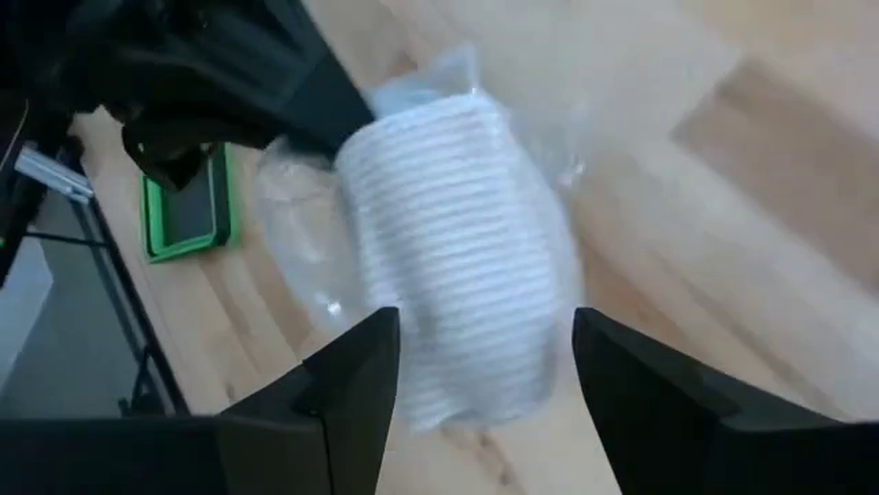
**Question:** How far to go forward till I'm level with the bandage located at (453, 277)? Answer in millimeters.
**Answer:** 13 millimeters

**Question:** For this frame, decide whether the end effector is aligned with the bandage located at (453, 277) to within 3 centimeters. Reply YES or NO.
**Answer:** YES

